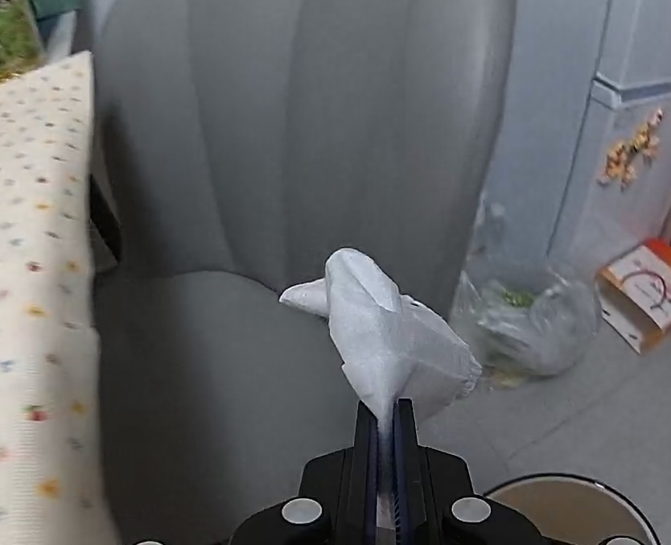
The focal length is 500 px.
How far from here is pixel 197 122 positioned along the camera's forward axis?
0.522 metres

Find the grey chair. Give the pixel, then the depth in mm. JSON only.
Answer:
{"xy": [316, 96], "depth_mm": 431}

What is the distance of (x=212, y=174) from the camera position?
0.553m

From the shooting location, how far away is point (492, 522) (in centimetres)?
7.1

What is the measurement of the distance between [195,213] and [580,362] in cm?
86.0

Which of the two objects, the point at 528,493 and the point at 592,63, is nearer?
the point at 528,493

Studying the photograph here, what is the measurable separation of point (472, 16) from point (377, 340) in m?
0.245

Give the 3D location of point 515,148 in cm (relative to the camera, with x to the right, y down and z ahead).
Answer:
(36.5, -25.8, 94.9)

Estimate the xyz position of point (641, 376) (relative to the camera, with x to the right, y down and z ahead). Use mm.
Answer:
(684, 231, 943)

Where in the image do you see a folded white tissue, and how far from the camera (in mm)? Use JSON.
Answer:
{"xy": [388, 329], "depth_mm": 119}

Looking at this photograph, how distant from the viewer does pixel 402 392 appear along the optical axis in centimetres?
11.6

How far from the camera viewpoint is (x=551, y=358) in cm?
84.3

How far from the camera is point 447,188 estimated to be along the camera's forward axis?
0.975 feet

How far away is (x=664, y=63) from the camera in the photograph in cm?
67.5

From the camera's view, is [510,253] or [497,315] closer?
[497,315]

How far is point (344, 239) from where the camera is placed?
0.462m

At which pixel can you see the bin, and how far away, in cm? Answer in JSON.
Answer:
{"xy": [573, 508], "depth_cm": 44.5}

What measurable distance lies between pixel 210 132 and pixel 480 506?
1.692 feet

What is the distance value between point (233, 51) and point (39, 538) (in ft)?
1.517

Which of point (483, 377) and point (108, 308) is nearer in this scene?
point (108, 308)
